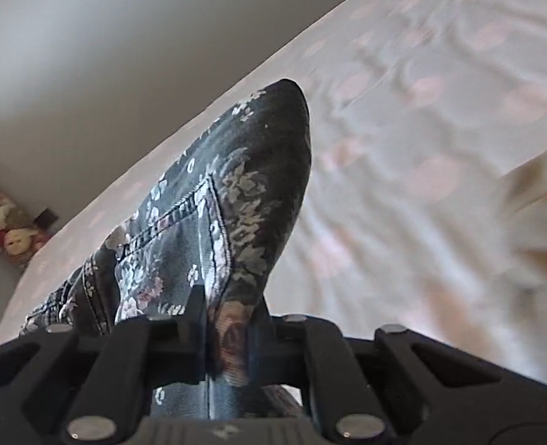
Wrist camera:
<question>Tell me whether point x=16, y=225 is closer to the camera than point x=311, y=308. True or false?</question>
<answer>false</answer>
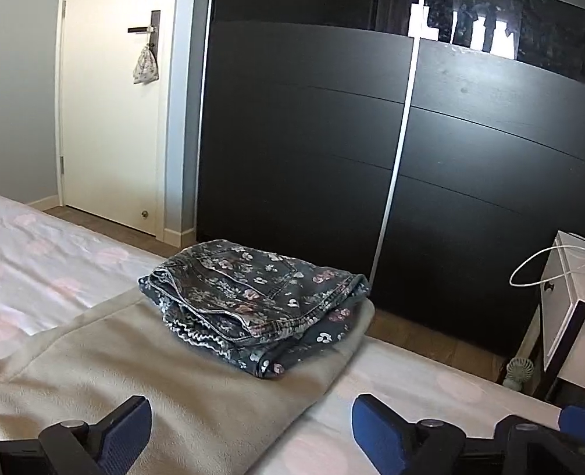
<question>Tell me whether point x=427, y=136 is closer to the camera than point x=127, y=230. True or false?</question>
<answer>true</answer>
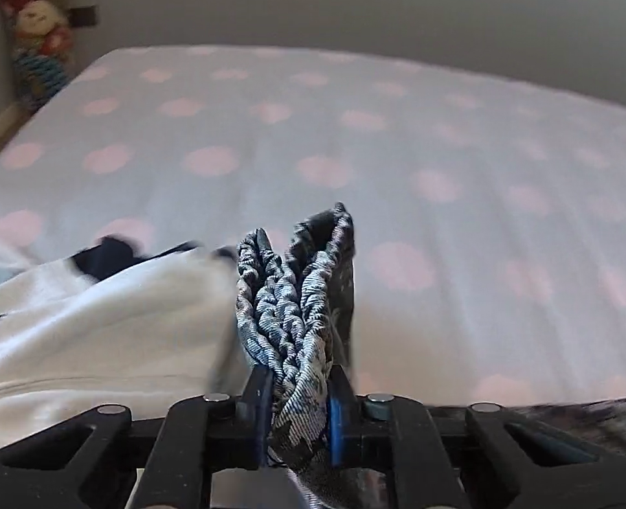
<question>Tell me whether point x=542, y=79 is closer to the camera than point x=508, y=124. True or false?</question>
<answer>false</answer>
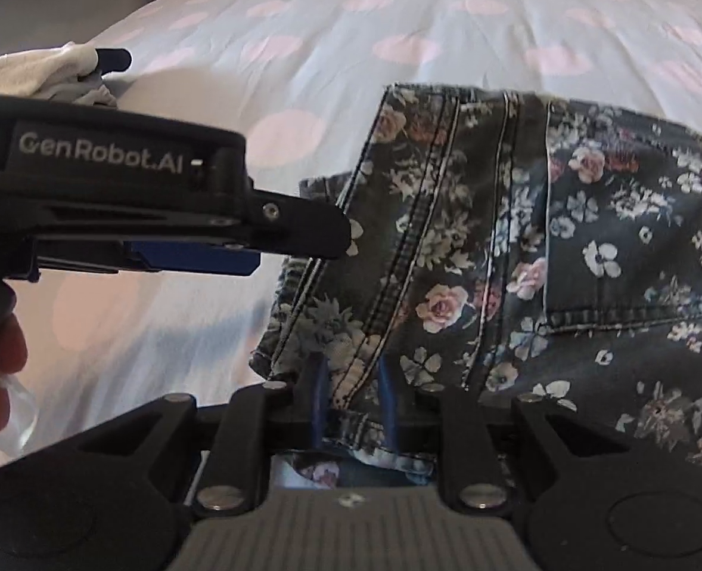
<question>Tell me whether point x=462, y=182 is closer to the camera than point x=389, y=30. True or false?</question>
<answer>true</answer>
